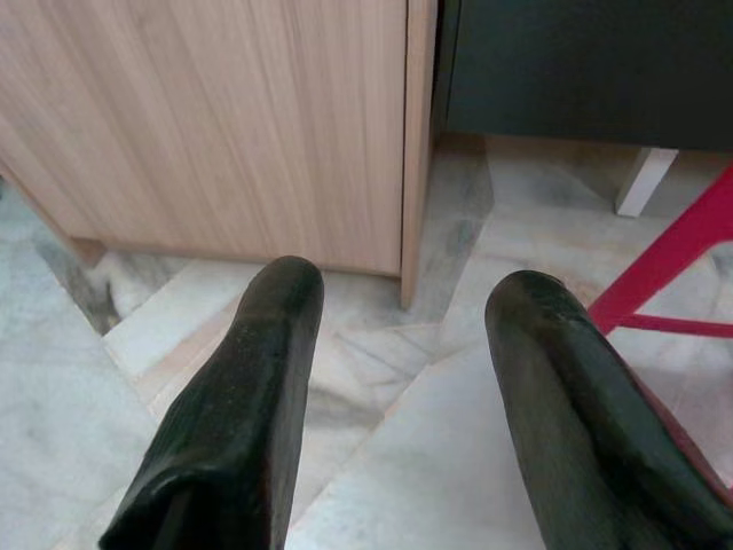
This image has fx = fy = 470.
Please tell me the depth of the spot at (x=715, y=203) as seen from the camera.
34.6 cm

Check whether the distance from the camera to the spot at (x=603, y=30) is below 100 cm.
yep

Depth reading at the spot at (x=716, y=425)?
60.4 cm

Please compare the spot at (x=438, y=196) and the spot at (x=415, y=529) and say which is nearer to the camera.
the spot at (x=415, y=529)

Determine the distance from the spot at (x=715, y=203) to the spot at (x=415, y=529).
45.5 cm

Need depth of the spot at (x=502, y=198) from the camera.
87.7 cm

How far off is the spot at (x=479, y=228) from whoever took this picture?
83.5 cm

